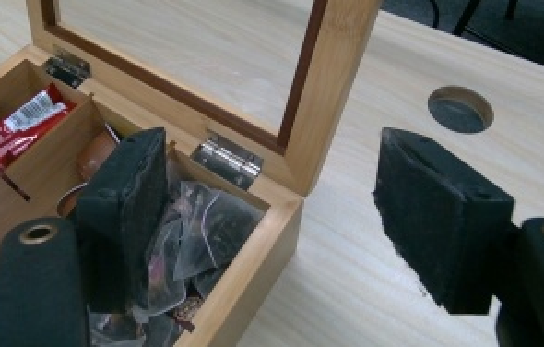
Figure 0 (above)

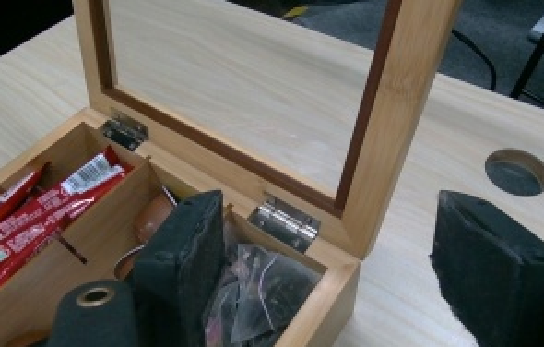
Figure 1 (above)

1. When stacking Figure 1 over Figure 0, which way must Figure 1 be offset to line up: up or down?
up
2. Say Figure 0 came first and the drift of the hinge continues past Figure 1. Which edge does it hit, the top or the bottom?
the bottom
